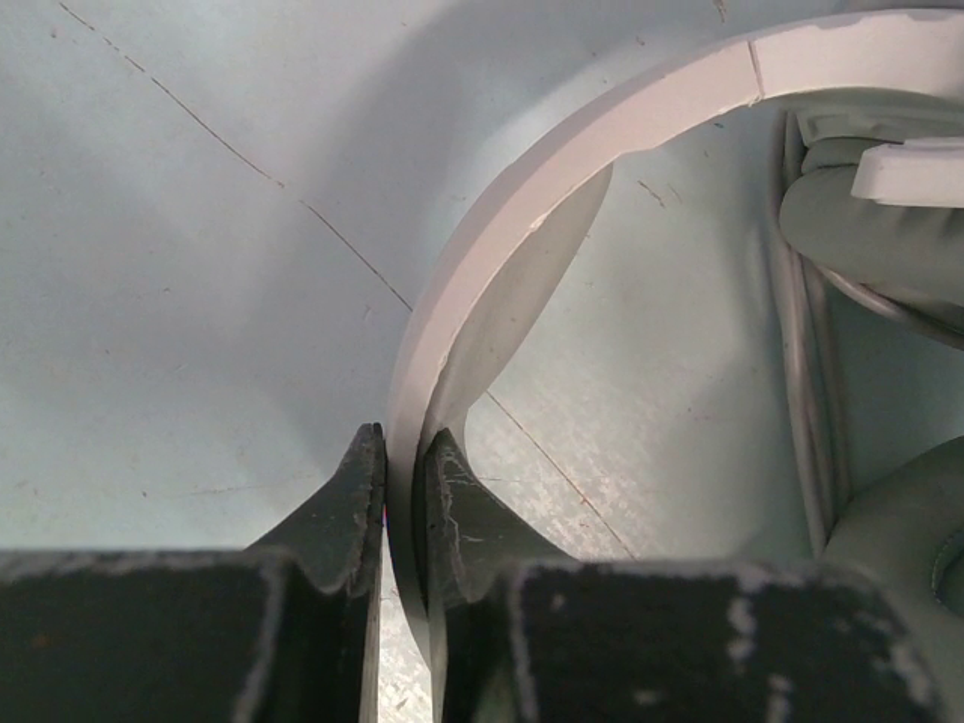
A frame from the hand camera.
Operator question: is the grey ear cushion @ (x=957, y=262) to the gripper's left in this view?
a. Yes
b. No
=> b.
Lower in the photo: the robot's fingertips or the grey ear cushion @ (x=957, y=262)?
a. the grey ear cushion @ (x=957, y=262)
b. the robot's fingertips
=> b.
